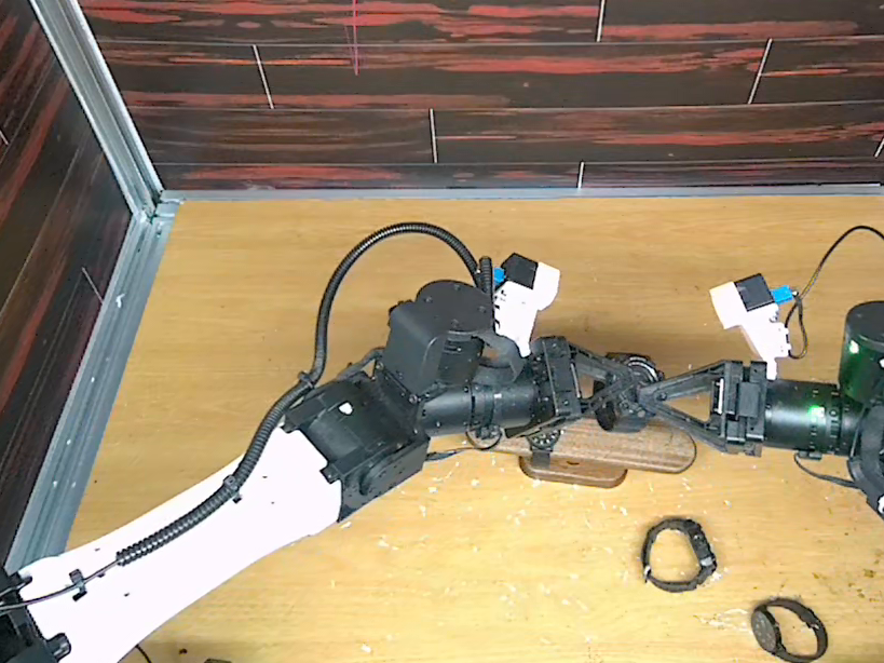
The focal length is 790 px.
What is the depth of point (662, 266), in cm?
115.6
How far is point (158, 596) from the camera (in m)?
0.44
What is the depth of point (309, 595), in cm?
85.4
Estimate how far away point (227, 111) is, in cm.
112.5
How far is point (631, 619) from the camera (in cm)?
83.9
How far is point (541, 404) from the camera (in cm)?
61.6
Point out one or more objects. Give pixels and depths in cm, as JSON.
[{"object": "black watch with strap", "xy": [706, 560], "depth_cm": 83.8}, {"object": "thin black band watch", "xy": [762, 622], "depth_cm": 81.5}]
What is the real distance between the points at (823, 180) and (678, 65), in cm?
36.7
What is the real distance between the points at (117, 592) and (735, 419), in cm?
44.7
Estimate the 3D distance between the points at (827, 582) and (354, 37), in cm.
85.3
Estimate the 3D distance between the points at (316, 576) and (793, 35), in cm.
88.3
